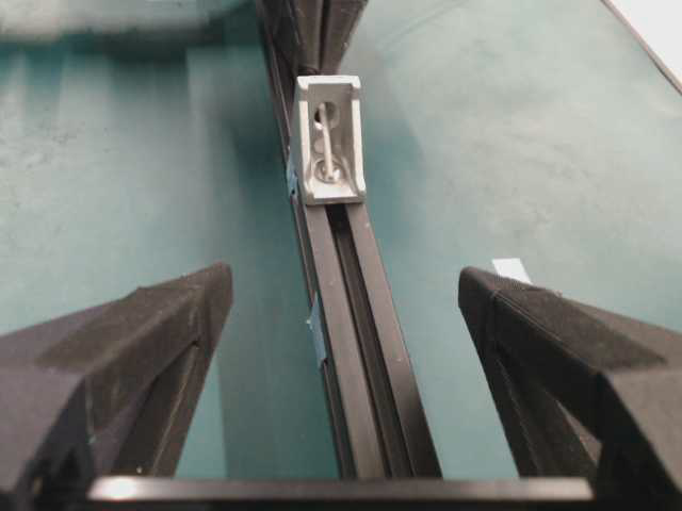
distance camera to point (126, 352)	4.0 inches.
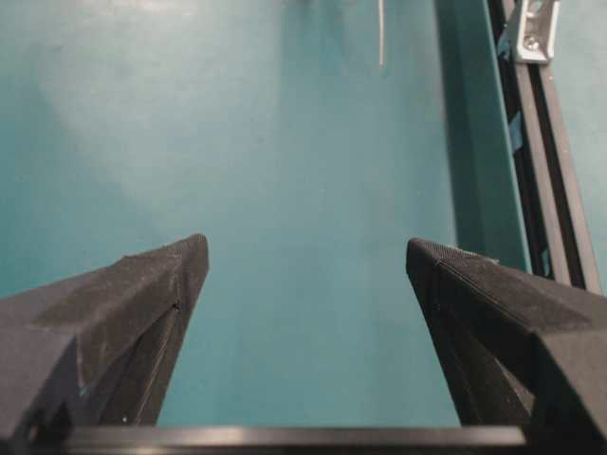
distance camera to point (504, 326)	4.2 inches.
